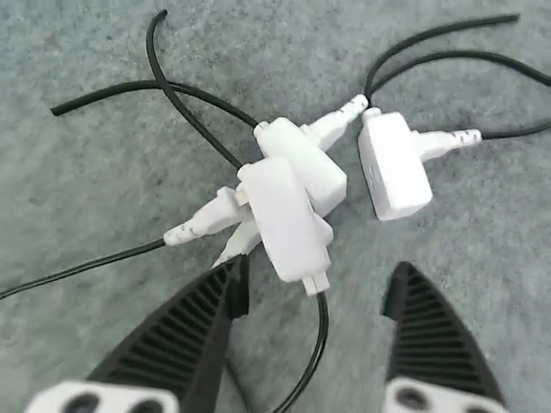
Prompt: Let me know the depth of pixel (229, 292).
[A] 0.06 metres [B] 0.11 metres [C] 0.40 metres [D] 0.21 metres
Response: [B]

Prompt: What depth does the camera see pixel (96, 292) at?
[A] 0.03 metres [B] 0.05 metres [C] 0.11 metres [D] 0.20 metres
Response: [D]

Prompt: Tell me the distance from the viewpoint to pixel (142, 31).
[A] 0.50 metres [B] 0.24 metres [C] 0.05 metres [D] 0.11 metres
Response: [B]

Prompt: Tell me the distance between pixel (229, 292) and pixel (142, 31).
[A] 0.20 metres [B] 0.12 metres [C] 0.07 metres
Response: [A]

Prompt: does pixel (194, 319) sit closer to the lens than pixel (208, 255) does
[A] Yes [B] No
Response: [A]

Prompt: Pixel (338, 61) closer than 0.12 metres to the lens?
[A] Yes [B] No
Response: [B]

